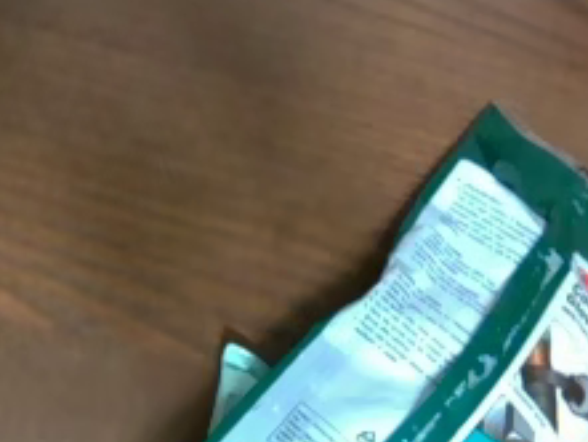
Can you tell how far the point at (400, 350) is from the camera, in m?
Maybe 0.371 meters.

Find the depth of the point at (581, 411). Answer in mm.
Its depth is about 396 millimeters.

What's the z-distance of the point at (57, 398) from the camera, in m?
Roughly 0.366 meters from the viewpoint.

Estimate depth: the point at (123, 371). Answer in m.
Depth: 0.378 meters.

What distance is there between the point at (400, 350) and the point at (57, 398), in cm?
I get 15.0 centimeters.

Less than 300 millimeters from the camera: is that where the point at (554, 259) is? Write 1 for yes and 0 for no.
0

